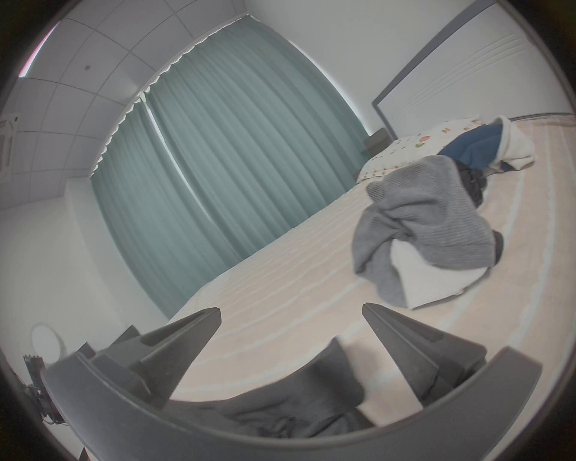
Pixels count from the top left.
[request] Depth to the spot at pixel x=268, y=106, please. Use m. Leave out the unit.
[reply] 1.17
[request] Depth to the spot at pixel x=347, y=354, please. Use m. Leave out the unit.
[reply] 0.15
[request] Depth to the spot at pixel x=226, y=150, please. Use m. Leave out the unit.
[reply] 1.27
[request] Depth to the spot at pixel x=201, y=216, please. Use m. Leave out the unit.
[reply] 1.40
